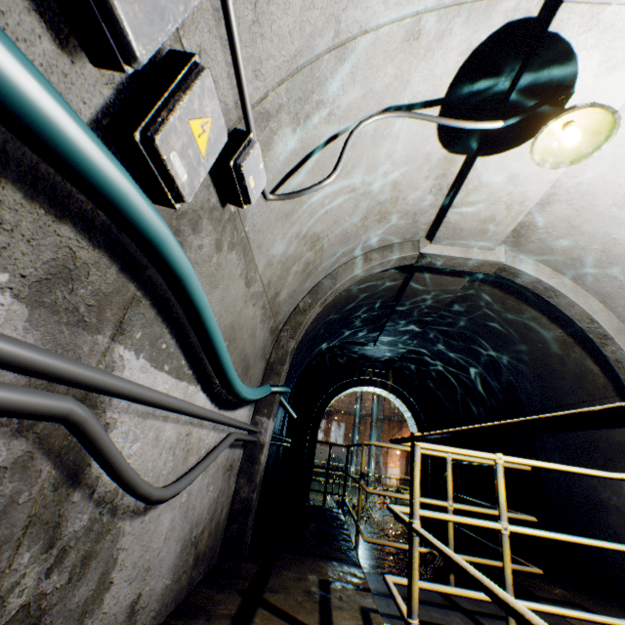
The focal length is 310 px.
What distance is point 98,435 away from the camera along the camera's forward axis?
941 millimetres

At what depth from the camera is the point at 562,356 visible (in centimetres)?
465

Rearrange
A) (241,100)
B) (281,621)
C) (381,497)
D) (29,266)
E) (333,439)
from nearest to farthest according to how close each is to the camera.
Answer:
1. (29,266)
2. (241,100)
3. (281,621)
4. (381,497)
5. (333,439)

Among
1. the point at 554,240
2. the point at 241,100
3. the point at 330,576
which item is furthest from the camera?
the point at 554,240

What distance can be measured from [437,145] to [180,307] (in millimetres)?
2723

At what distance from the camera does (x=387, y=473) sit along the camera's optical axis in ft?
71.7

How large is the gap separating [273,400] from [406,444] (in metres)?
1.44

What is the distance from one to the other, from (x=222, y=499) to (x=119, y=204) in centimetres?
270

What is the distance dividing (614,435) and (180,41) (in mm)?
5829

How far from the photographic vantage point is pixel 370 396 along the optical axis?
24.6m

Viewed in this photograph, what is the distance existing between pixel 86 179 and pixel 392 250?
383cm

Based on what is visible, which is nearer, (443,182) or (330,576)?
(330,576)

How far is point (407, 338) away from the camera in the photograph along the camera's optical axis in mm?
7387

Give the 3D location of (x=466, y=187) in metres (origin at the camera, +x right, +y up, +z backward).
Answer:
(1.59, 1.30, -3.24)

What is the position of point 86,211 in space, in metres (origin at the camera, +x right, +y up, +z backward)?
(-0.64, 0.29, -0.88)

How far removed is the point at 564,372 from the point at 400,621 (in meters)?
4.19

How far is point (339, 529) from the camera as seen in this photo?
472 cm

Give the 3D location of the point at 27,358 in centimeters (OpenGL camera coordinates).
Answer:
(-63, -10, -69)

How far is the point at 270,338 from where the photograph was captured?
3.46m

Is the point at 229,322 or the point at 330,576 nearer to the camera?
the point at 229,322

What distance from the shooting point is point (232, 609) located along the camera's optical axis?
81.9 inches

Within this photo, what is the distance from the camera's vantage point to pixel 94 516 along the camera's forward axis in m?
1.13

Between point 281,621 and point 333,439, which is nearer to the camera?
point 281,621
